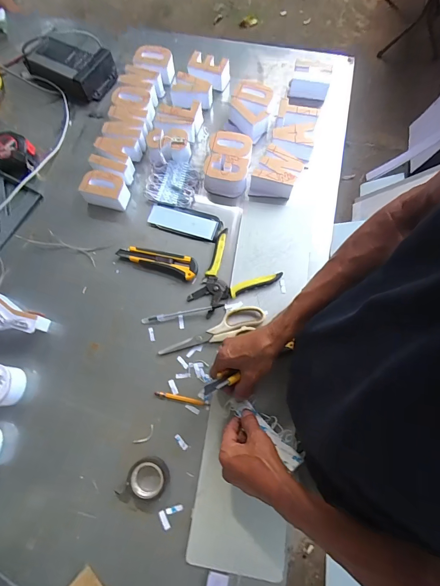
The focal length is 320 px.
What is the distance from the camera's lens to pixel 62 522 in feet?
1.575

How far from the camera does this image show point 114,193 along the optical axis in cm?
62.0

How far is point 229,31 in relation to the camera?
1829 millimetres

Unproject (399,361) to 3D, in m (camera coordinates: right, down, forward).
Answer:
(0.154, 0.059, 0.274)

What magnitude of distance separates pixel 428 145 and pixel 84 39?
1.385 m

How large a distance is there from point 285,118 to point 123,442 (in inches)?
26.54

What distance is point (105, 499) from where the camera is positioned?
0.484 metres

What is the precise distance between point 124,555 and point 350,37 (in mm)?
2580

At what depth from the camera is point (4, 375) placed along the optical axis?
510mm

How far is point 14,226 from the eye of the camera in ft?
2.072

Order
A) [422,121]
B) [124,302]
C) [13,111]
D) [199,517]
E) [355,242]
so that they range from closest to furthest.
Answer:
[355,242]
[199,517]
[124,302]
[13,111]
[422,121]

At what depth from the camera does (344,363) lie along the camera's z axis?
33.3cm

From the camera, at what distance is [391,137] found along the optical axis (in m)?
1.597

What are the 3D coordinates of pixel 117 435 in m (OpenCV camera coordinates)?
(-0.166, 0.230, 0.514)

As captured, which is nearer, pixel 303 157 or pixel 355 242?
pixel 355 242

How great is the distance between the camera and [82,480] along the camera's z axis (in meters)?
0.498

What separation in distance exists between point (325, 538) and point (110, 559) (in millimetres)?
323

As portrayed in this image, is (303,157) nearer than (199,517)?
No

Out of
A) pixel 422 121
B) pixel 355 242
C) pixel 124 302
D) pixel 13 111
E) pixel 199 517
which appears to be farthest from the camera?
pixel 422 121

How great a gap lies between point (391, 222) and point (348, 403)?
0.721 feet

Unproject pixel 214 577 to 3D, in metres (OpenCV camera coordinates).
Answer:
(-0.008, 0.404, 0.451)

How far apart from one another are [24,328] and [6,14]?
32.99 inches
